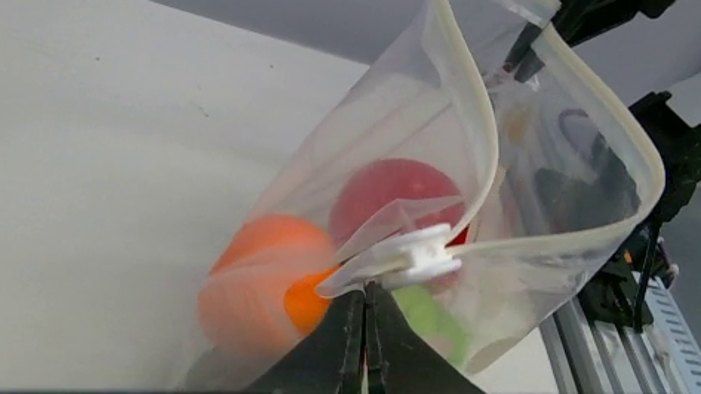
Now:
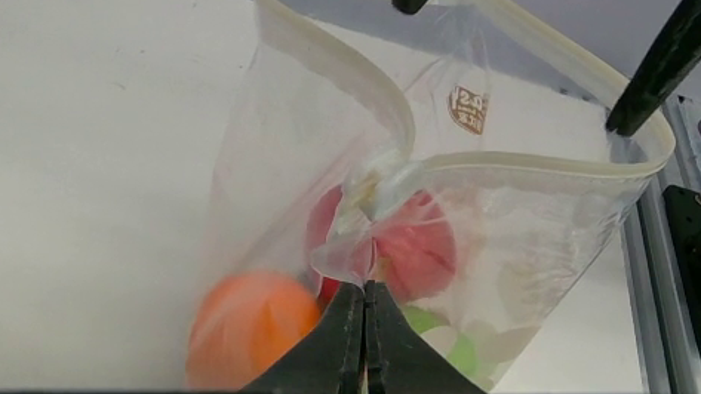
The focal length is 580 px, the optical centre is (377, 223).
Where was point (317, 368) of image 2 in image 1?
on the gripper
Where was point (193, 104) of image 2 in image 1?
[45, 100]
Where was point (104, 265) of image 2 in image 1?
out of view
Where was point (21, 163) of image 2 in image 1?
out of view
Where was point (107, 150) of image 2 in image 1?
out of view
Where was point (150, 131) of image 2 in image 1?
out of view
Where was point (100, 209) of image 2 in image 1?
out of view
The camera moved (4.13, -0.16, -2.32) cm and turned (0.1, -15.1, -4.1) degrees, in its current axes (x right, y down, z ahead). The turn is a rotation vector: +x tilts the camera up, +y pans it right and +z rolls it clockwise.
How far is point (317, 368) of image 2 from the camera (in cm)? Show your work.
Same point in image 1: it moves with the camera, so can't triangulate
Depth by eye: about 9.0 cm
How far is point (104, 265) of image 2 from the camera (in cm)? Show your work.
Same point in image 1: out of view, so can't triangulate
Depth by eye: about 39.3 cm
